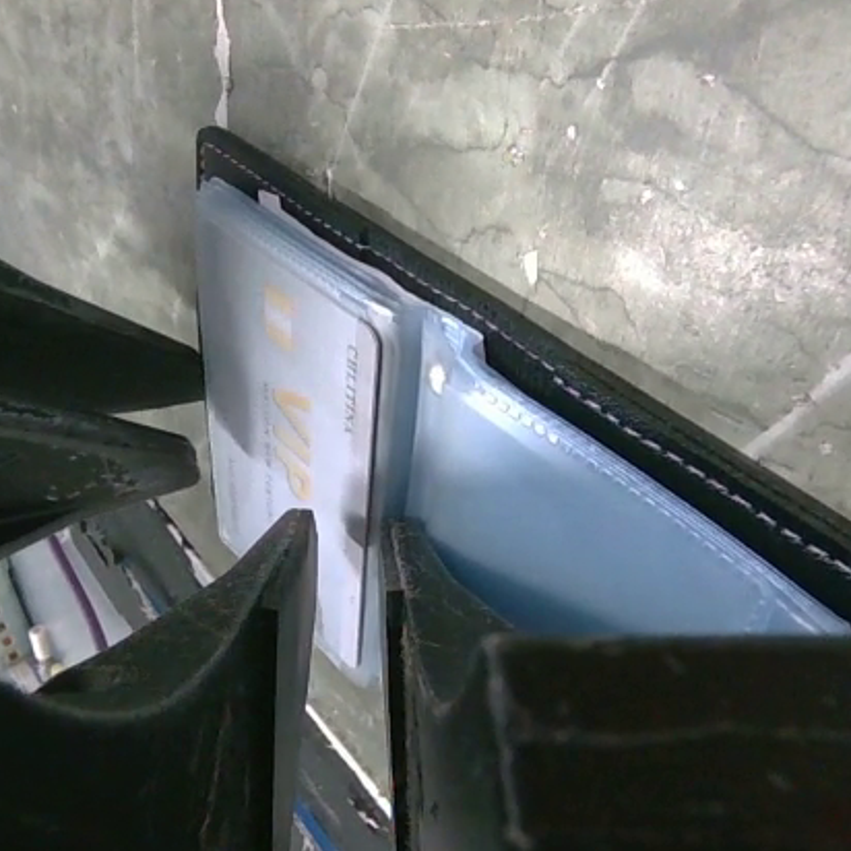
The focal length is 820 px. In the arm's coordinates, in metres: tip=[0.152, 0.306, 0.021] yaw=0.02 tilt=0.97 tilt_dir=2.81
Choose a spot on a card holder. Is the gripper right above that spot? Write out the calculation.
Card holder: pixel (839, 579)
Where the gripper would land: (362, 519)
Gap right in the image: about 0.074 m
Gap up in the image: about 0.039 m (measured parallel to the ground, though from here the point appears below the landing spot)
Image right, in the arm's axes = (cos(yaw), sin(yaw)) = (cos(0.02), sin(0.02)) = (1.000, 0.020)
Image up, in the arm's axes = (-sin(yaw), cos(yaw)) = (-0.020, 1.000)
Move = gap right * image right + gap up * image up = 0.074 * (1.000, 0.020) + 0.039 * (-0.020, 1.000) = (0.073, 0.040) m
Goal = tip + move = (0.152, 0.306) + (0.073, 0.040) = (0.225, 0.346) m
Distance to move = sqrt(0.073^2 + 0.040^2) = 0.083 m
Lined up (within 0.02 m)? 0.083 >= 0.02, so no
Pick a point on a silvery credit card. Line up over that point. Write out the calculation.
Silvery credit card: pixel (292, 362)
Where the gripper would land: (362, 519)
Gap right in the image: about -0.017 m
Gap up in the image: about 0.025 m
Image right, in the arm's axes = (cos(yaw), sin(yaw)) = (cos(0.02), sin(0.02)) = (1.000, 0.020)
Image up, in the arm's axes = (-sin(yaw), cos(yaw)) = (-0.020, 1.000)
Move = gap right * image right + gap up * image up = -0.017 * (1.000, 0.020) + 0.025 * (-0.020, 1.000) = (-0.018, 0.025) m
Goal = tip + move = (0.152, 0.306) + (-0.018, 0.025) = (0.134, 0.331) m
Distance to move = sqrt((-0.018)^2 + 0.025^2) = 0.031 m
Lined up to begin with (within 0.02 m)? 0.031 >= 0.02, so no
